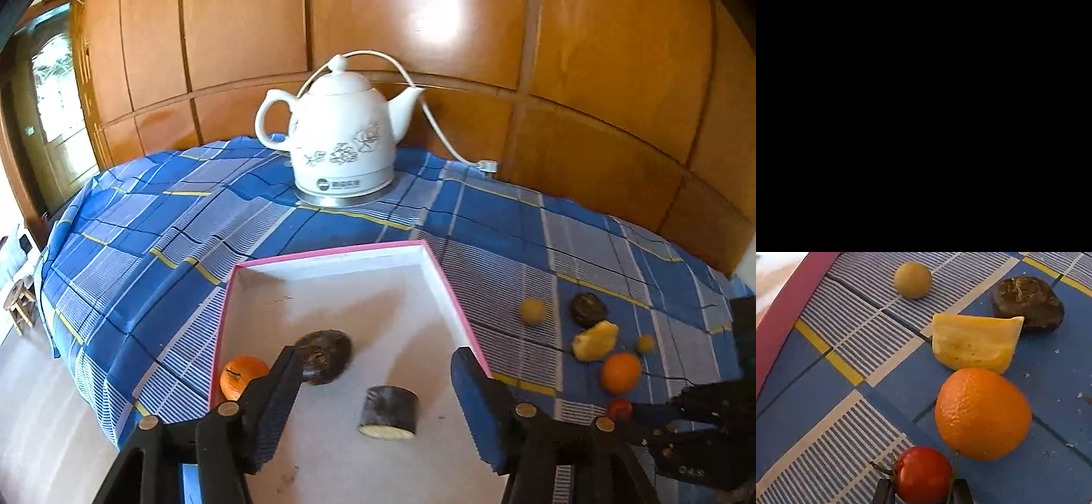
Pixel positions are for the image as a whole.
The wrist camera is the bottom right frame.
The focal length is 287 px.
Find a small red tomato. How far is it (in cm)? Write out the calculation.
Pixel: (924, 475)
Endpoints: (894, 476), (952, 476)
Size in the image = 952 - 894 = 58 px
Physical size ≈ 2.5 cm
Distance = focal length · physical size / size in the image = 287 · 2.5 / 58 = 12.4 cm
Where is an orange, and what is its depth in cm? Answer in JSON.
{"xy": [982, 413], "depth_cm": 10.9}
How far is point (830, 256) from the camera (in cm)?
21.8
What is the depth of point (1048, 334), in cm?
16.0
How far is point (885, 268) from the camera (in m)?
0.210
